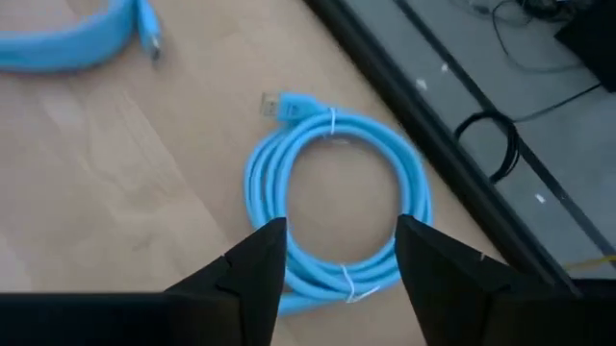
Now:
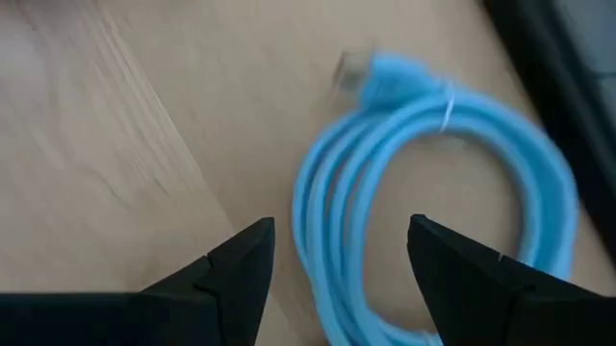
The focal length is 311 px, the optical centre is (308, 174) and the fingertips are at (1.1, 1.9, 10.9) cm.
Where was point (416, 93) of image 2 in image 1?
[308, 111]
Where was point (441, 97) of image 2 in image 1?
[327, 114]
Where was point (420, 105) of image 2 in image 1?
[314, 119]
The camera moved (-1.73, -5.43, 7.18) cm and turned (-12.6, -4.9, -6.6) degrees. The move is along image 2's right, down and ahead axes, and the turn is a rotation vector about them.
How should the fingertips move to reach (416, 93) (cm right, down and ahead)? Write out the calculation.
Match in image 1: (308, 111)
Lens distortion: small
Corrected for the turn = (308, 111) rotated by (12.6, 4.9, 6.6) degrees = (348, 37)
Shift in x = 348 - 416 = -68 px
Pixels from centre = 348 - 308 = 40 px
Depth = (focal length · move right - pixels from centre · move ahead) / shift = (311 · (-1.73) - 40 · 7.18) / (-68) = (-538.03 - 287.2) / (-68) = -825.23 / (-68) = 12.1 cm
Right of the camera = (x - centre x) · depth / focal length = (416 - 308) · 12.1 / 311 = 4.2 cm
Down from the camera = (y - centre y) · depth / focal length = (93 - 174) · 12.1 / 311 = -3.2 cm
From the fingertips = (right, down, depth) - fingertips = (4.2, -3.2, 12.1) - (1.1, 1.9, 10.9) = (3.1, -5.1, 1.2) cm
Would the fingertips close on that exact spot? no
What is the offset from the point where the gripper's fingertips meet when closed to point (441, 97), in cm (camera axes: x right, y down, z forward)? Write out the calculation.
Match in image 1: (327, 114)
Lens distortion: small
Corrected for the turn = (327, 114) rotated by (12.6, 4.9, 6.6) degrees = (368, 42)
Shift in x = 368 - 441 = -73 px
Pixels from centre = 368 - 308 = 60 px
Depth = (focal length · move right - pixels from centre · move ahead) / shift = (311 · (-1.73) - 60 · 7.18) / (-73) = (-538.03 - 430.8) / (-73) = -968.83 / (-73) = 13.3 cm
Right of the camera = (x - centre x) · depth / focal length = (441 - 308) · 13.3 / 311 = 5.7 cm
Down from the camera = (y - centre y) · depth / focal length = (97 - 174) · 13.3 / 311 = -3.3 cm
From the fingertips = (right, down, depth) - fingertips = (5.7, -3.3, 13.3) - (1.1, 1.9, 10.9) = (4.6, -5.2, 2.4) cm
Would the fingertips close on that exact spot? no
